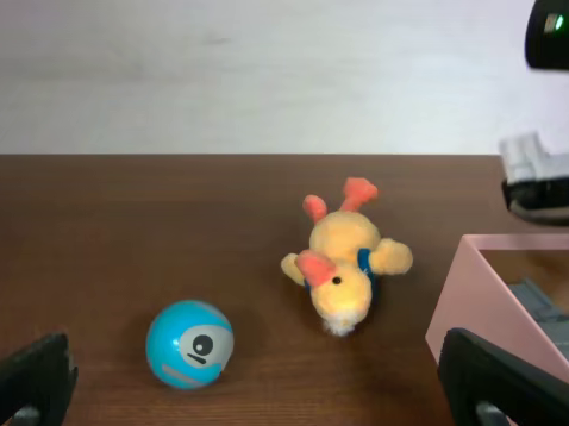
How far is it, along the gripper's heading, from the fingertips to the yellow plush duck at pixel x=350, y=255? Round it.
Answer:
0.21 m
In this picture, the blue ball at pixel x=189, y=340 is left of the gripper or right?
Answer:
left
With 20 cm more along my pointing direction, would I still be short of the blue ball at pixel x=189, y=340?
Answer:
no
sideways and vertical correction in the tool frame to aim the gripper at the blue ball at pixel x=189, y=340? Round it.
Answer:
left by 0.04 m, then down by 0.10 m
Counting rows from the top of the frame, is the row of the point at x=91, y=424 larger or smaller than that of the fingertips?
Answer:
larger
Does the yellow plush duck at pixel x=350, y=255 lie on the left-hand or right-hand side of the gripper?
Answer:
right
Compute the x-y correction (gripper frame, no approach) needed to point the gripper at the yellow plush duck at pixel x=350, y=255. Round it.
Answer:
right by 0.08 m, then down by 0.10 m
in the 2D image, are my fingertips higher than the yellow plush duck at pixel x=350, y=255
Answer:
no
